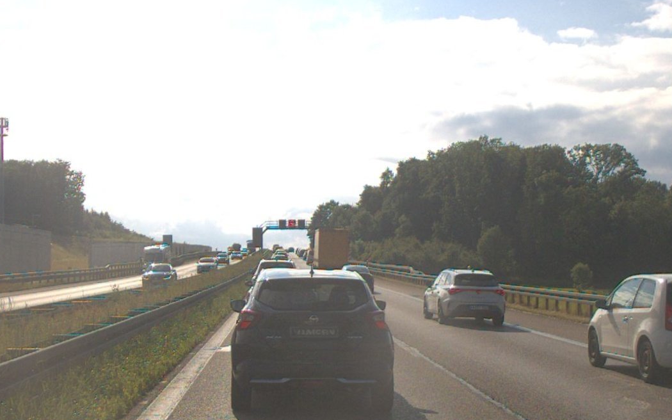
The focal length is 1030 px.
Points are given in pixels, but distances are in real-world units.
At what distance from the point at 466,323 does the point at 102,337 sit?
1732 cm

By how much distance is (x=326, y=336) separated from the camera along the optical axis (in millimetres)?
10476

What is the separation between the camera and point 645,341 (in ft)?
48.1

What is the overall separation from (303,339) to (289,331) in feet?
0.72

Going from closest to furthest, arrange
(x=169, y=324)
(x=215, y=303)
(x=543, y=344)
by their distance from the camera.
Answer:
1. (x=169, y=324)
2. (x=543, y=344)
3. (x=215, y=303)

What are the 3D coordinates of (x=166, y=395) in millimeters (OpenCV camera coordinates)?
(-1998, 2077, 12002)

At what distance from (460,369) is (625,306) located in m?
2.75

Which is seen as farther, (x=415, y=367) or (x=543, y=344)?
(x=543, y=344)

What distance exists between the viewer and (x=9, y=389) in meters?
8.11

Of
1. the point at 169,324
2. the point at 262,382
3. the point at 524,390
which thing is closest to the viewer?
the point at 262,382

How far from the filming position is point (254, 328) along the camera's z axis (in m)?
10.5

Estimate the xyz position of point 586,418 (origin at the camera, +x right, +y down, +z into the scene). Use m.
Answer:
(2.57, 2.04, 10.59)

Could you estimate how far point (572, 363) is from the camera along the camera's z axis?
1679 centimetres

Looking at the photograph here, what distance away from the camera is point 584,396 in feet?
40.8

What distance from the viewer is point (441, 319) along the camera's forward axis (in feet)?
94.3

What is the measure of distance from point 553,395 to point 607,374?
3.04 meters

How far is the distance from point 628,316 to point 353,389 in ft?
20.9

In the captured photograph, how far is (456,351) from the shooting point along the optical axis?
18689mm

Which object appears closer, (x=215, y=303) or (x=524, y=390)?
(x=524, y=390)

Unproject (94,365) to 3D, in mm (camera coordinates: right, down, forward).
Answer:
(-2796, 1720, 11814)

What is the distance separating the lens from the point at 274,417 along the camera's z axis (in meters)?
10.4

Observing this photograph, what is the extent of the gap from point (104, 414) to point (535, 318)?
23.6 meters
